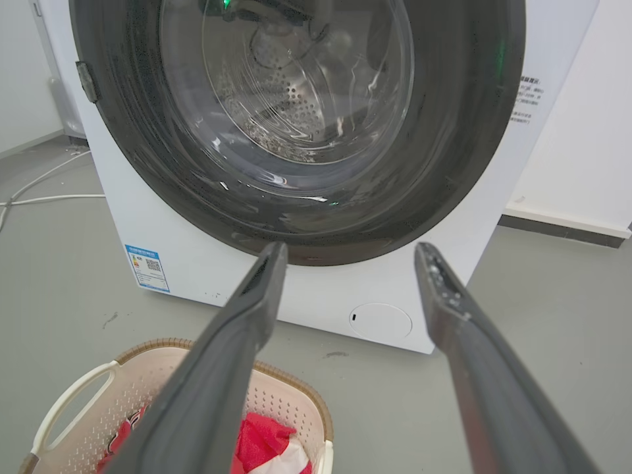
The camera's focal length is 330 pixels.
Along the optical axis, what's the offset from the basket seen at column 294, row 395 to the white wall panel seen at column 617, row 118? Use cm. Digits only.
32.3
Depth check: which is nearer the camera, the point at column 169, row 19 or the point at column 109, row 293?
point at column 169, row 19
which is deeper the point at column 461, row 223 or the point at column 263, row 318
point at column 461, row 223
So how far away from us is the point at column 361, row 50 in this picture? Use cm. Digits only.
36.8
How far does the camera sit from the point at column 192, row 68? Use cm. Digits only.
41.5
What is the distance between the white wall panel seen at column 617, row 118 and the point at column 109, row 293, measured point to point? Use cm. Digits only.
131.3
How far away does the point at column 553, row 257 sit from the point where this was shot? Use cm. Digits only.
93.4
Checking: how far is the point at column 169, row 19 from the basket seen at column 294, row 395? Use cm. Digits only.
48.5
